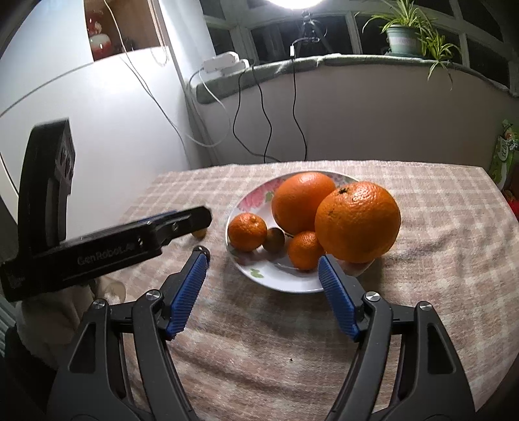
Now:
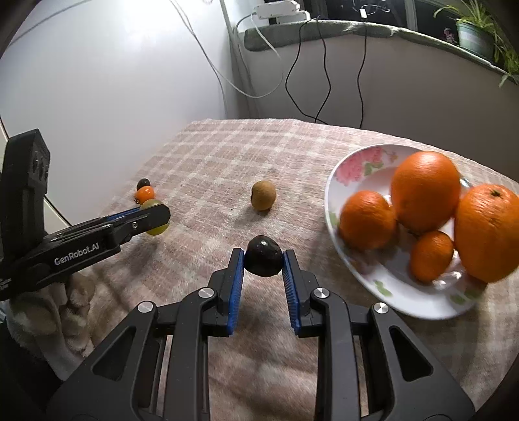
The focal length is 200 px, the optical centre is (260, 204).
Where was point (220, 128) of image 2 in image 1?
[178, 179]
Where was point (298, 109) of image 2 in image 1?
[247, 151]
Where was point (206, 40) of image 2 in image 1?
[164, 101]
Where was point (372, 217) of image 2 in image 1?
[239, 228]
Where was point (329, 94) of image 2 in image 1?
[271, 132]
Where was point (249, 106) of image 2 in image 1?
[210, 154]
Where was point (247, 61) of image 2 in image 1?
[201, 114]
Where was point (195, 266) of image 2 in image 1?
[158, 276]
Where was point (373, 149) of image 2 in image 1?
[274, 180]
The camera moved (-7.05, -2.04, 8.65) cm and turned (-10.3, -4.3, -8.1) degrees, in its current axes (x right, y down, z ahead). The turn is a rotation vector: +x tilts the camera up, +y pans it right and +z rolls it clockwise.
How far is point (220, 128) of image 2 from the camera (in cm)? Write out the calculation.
In image 1: (178, 179)
Lens distortion: too large to triangulate
Depth ≈ 35.0 cm
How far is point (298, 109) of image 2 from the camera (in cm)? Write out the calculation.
In image 1: (247, 151)
Lens distortion: too large to triangulate
Depth ≈ 53.9 cm
